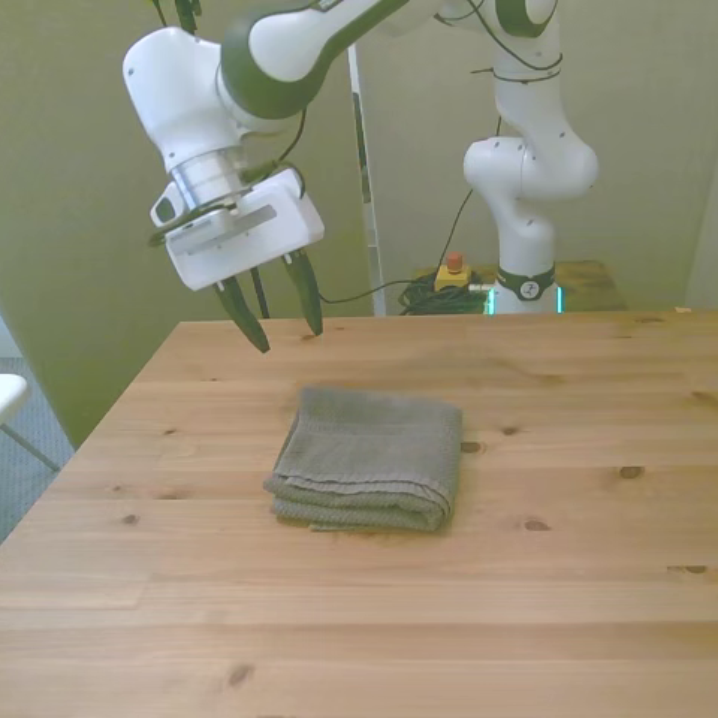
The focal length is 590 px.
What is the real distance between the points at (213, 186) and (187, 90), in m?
0.10
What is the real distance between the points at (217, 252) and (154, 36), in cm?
22.0
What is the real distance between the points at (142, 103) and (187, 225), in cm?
12.7
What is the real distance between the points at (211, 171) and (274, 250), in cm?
10.1
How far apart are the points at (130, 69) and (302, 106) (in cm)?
17.7
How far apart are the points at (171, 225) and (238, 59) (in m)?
0.21
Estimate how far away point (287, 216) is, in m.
0.63
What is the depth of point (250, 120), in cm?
63.3
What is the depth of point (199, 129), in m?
0.61
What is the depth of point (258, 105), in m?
0.58
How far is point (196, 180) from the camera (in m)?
0.62
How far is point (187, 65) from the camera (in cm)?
60.6
